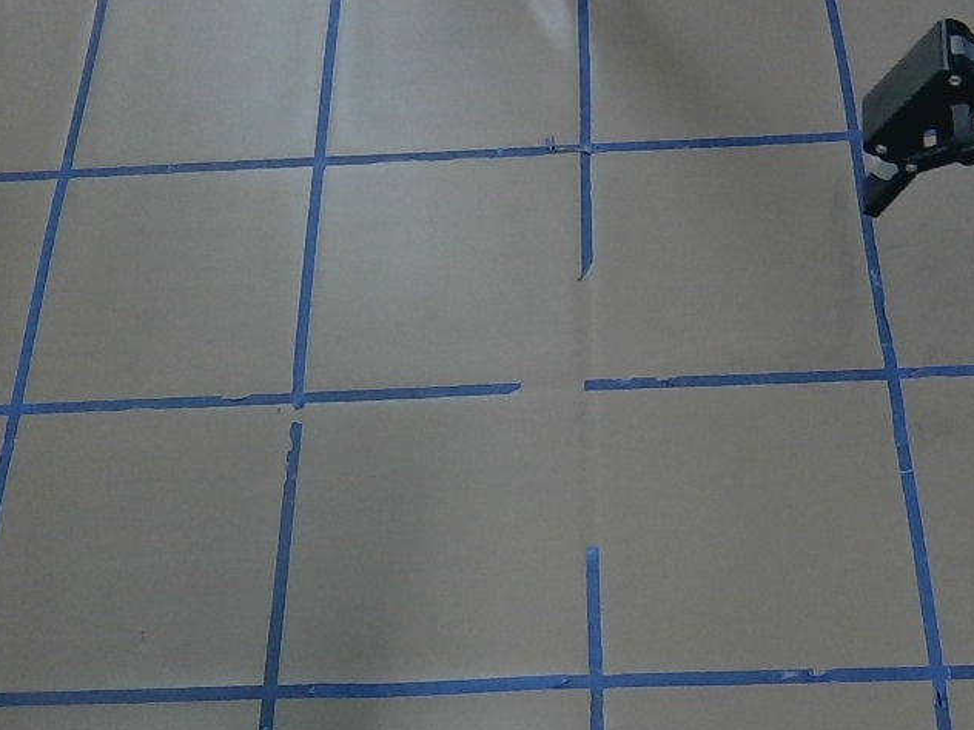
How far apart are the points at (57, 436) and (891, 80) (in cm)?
73.5
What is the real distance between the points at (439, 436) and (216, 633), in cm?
22.7
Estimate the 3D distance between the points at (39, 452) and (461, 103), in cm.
48.0
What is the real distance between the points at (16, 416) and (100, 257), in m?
0.160
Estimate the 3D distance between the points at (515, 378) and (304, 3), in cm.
47.5
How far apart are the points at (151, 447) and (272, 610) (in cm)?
17.8
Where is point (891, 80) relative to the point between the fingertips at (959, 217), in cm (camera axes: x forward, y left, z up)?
-8.3, 5.8, 4.2
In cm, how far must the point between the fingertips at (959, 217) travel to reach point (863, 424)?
35.6
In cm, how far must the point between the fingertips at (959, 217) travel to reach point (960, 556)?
36.6
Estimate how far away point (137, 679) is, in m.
0.803
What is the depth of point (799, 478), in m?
0.839
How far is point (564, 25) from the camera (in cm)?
103.9
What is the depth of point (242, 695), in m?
0.797
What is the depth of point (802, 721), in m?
0.767
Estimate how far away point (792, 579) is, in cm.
80.6
